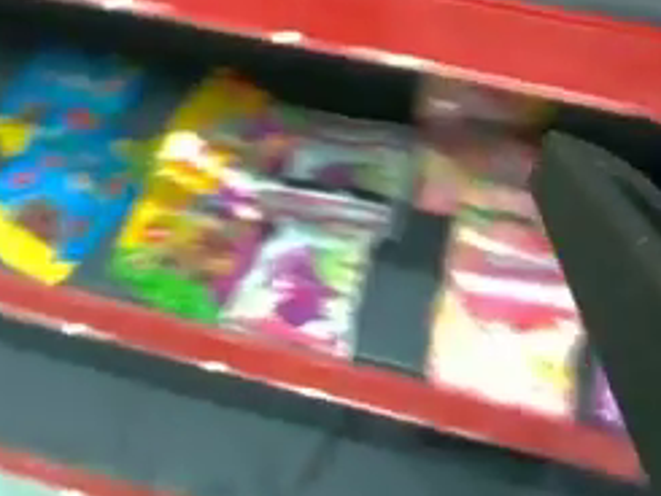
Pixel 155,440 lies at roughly 41.8 inches from the camera.
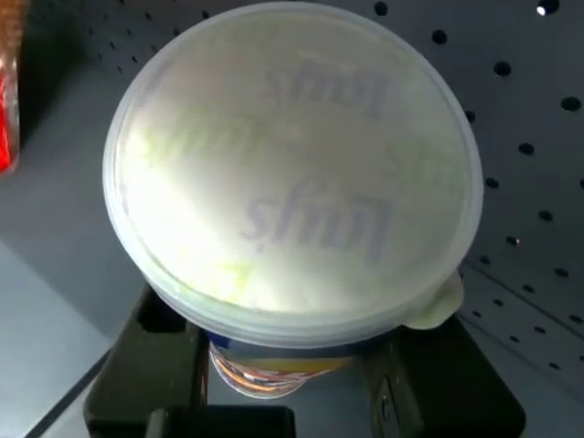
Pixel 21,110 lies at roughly 13.4 inches from the camera.
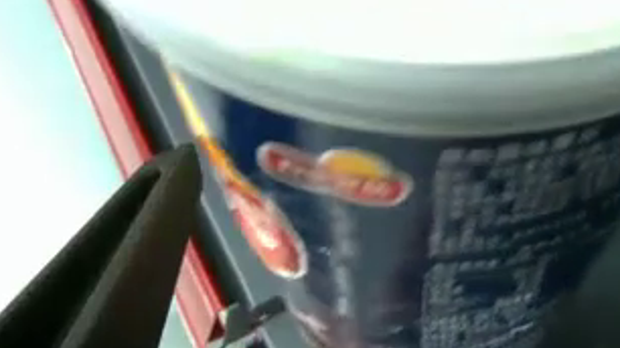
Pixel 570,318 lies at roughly 9.1 inches from the camera.
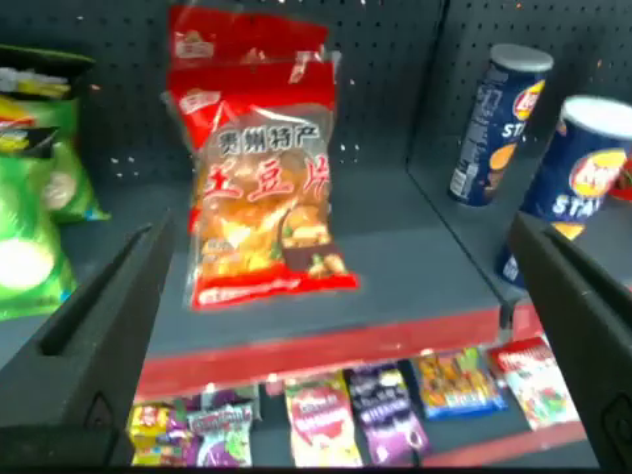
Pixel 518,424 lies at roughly 31.9 inches from the camera.
